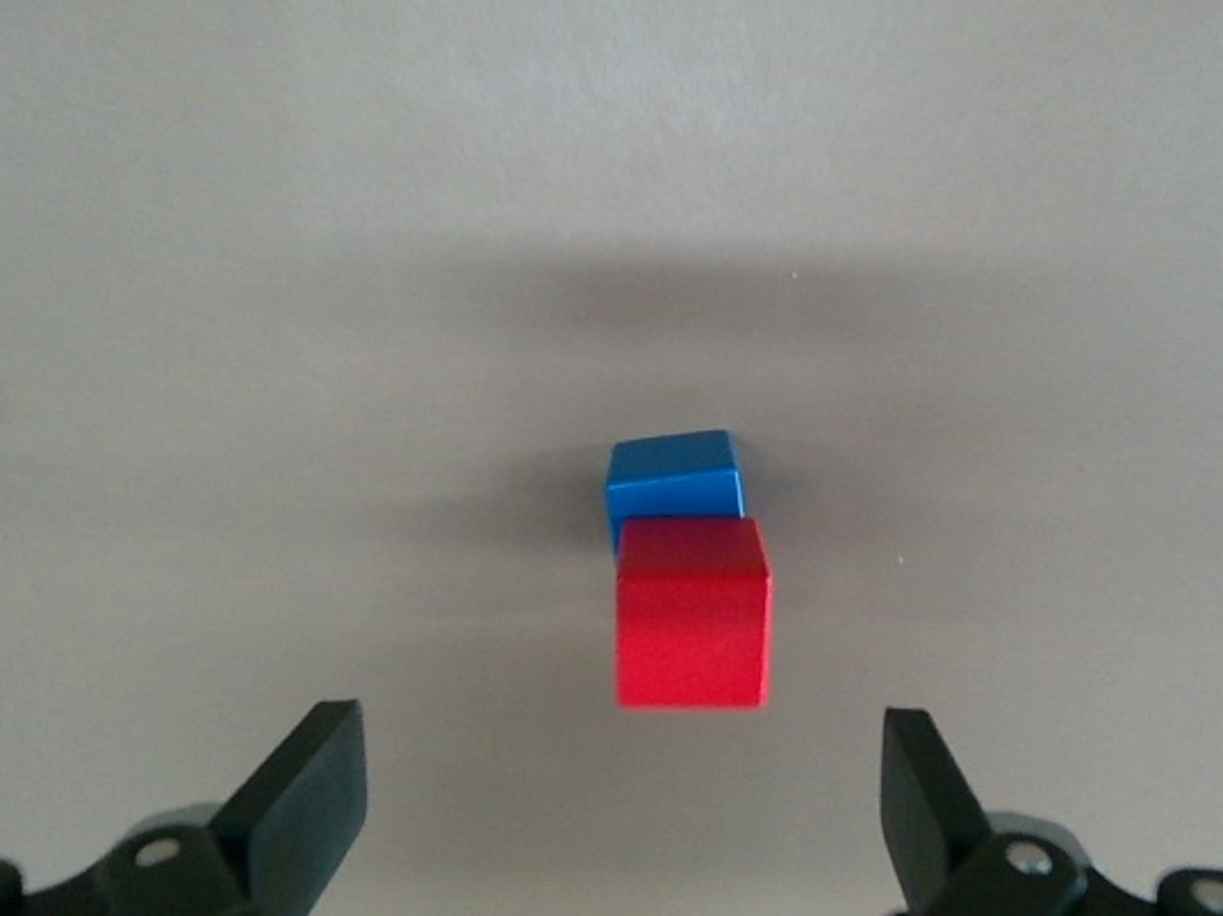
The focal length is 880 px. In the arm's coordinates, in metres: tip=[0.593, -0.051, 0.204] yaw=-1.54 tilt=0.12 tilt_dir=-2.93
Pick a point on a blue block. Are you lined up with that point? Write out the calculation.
Blue block: pixel (666, 475)
Spot straight below the gripper: (645, 451)
Error right in the image ~ 0.007 m
Error up in the image ~ -0.003 m
Image right, in the arm's axes = (cos(yaw), sin(yaw)) = (cos(-1.54), sin(-1.54)) = (0.031, -1.000)
Image up, in the arm's axes = (-sin(yaw), cos(yaw)) = (1.000, 0.031)
Move = error right * image right + error up * image up = 0.007 * (0.031, -1.000) + (-0.003) * (1.000, 0.031) = (-0.003, -0.007) m
New position = tip + move = (0.593, -0.051) + (-0.003, -0.007) = (0.590, -0.058) m
Distance to move = sqrt((-0.003)**2 + (-0.007)**2) = 0.008 m
Lined up (within 0.02 m)? 0.008 < 0.02, so yes
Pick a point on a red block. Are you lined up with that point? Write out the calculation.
Red block: pixel (695, 584)
Spot straight below the gripper: (645, 451)
Error right in the image ~ 0.016 m
Error up in the image ~ -0.024 m
Image right, in the arm's axes = (cos(yaw), sin(yaw)) = (cos(-1.54), sin(-1.54)) = (0.031, -1.000)
Image up, in the arm's axes = (-sin(yaw), cos(yaw)) = (1.000, 0.031)
Move = error right * image right + error up * image up = 0.016 * (0.031, -1.000) + (-0.024) * (1.000, 0.031) = (-0.024, -0.017) m
New position = tip + move = (0.593, -0.051) + (-0.024, -0.017) = (0.569, -0.068) m
Distance to move = sqrt((-0.024)**2 + (-0.017)**2) = 0.029 m
Lined up (within 0.02 m)? 0.029 >= 0.02, so no
